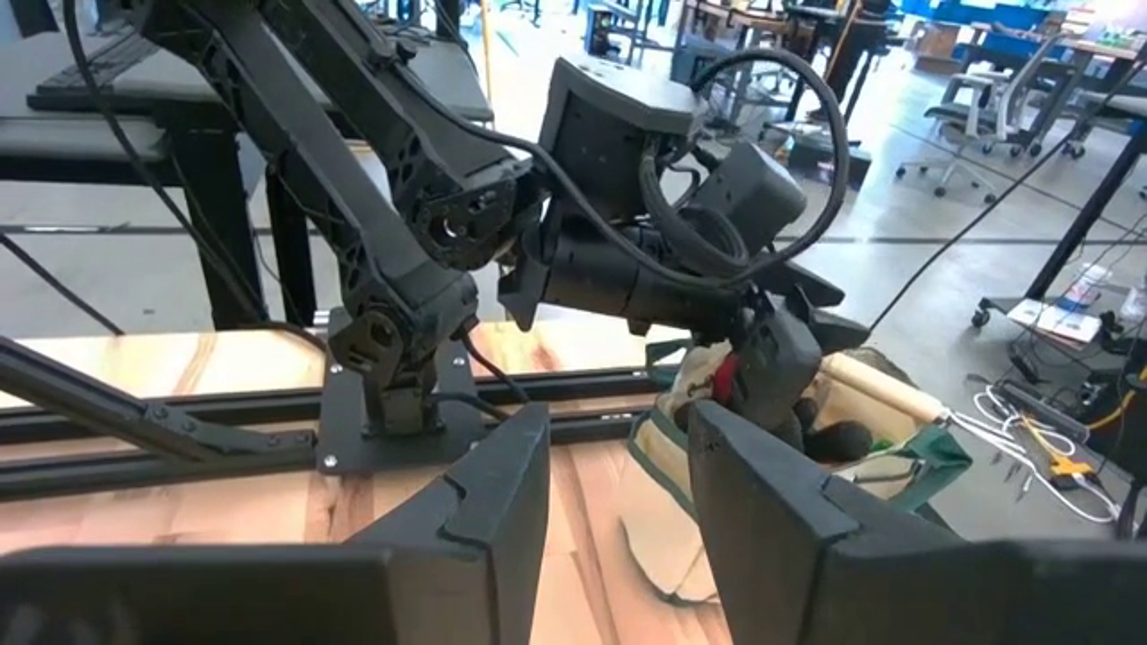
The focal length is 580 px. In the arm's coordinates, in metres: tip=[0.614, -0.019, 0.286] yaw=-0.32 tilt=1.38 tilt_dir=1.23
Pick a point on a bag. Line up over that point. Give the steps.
Bag: at (882, 427)
Spot straight below the gripper: below the image
Offset right in the image ≈ 0.218 m
Offset up in the image ≈ 0.207 m
Image right, in the arm's axes = (cos(yaw), sin(yaw)) = (cos(-0.32), sin(-0.32)) = (0.949, -0.315)
Image up, in the arm's axes = (-sin(yaw), cos(yaw)) = (0.315, 0.949)
Move = offset right × image right + offset up × image up = 0.218 × (0.949, -0.315) + 0.207 × (0.315, 0.949) = (0.272, 0.128) m
Goal = tip + move = (0.614, -0.019) + (0.272, 0.128) = (0.886, 0.109) m
Distance to move = √(0.272² + 0.128²) = 0.301 m
Lined up already (within 0.02 m)? 0.301 ≥ 0.02, so no
